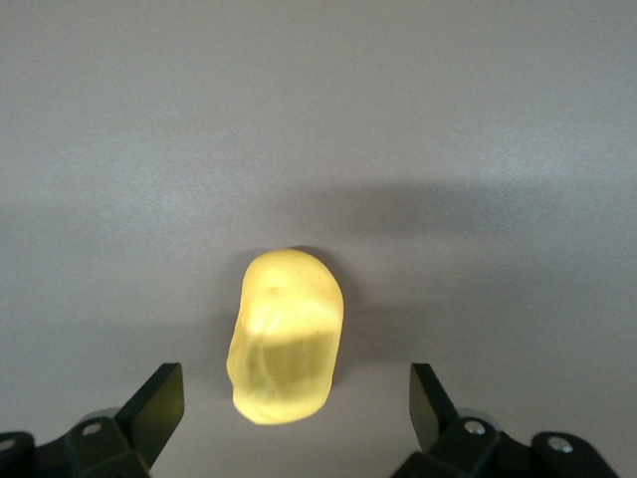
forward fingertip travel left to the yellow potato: 0.02 m
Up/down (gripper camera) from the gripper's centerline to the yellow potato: up
